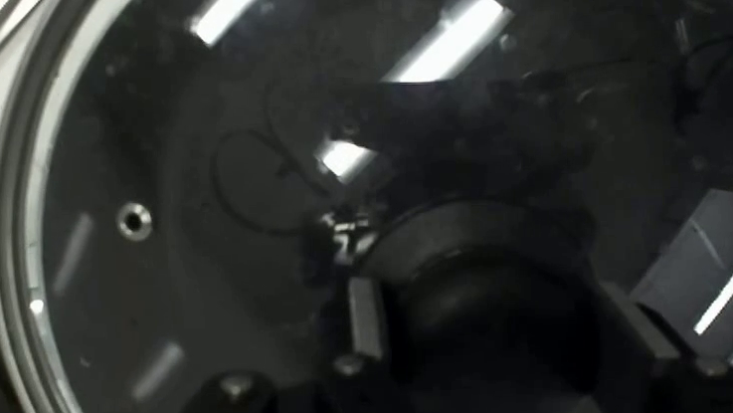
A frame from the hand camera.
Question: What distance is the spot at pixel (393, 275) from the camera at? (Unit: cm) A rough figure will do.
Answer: 17 cm

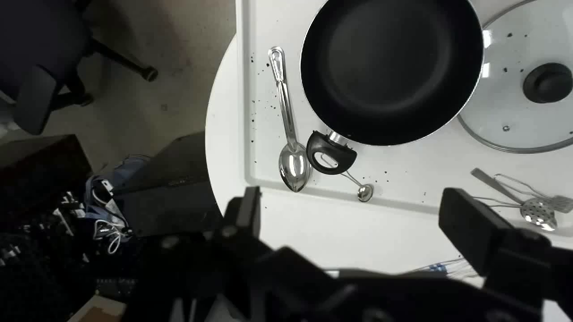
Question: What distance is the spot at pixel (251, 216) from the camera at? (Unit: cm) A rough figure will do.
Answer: 13 cm

